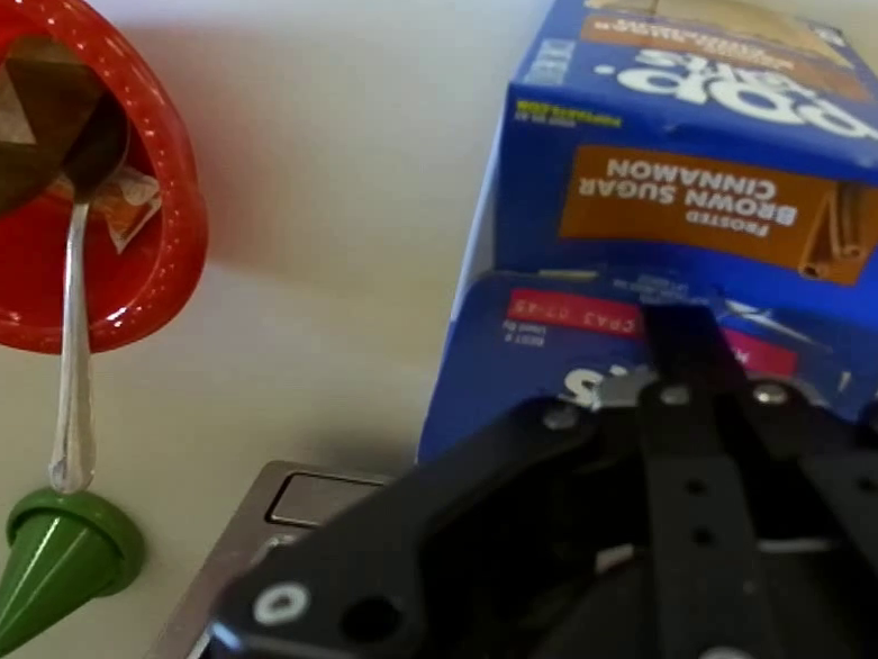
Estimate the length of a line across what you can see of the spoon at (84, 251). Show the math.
Real span: about 14.6 cm
Edges: (60, 493), (100, 100)
Apparent span = sqrt((100 - 60)^2 + (493 - 100)^2) = 395 px
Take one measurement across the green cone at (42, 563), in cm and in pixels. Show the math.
Real span: about 6.2 cm
Edges: (13, 510), (70, 612)
Apparent span = sqrt((70 - 13)^2 + (612 - 510)^2) = 117 px
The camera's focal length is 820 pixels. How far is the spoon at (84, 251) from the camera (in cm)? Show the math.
Depth = focal length * real span / apparent span = 820 * 14.6 / 395 = 30.3 cm
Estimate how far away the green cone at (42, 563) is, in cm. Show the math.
Depth = focal length * real span / apparent span = 820 * 6.2 / 117 = 43.5 cm
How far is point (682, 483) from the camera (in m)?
0.10
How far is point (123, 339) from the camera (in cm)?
30.9
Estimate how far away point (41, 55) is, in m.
0.28
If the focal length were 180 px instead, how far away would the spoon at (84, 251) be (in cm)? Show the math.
Depth = focal length * real span / apparent span = 180 * 14.6 / 395 = 6.7 cm
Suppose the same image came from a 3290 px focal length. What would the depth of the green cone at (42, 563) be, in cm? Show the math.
Depth = focal length * real span / apparent span = 3290 * 6.2 / 117 = 174.3 cm
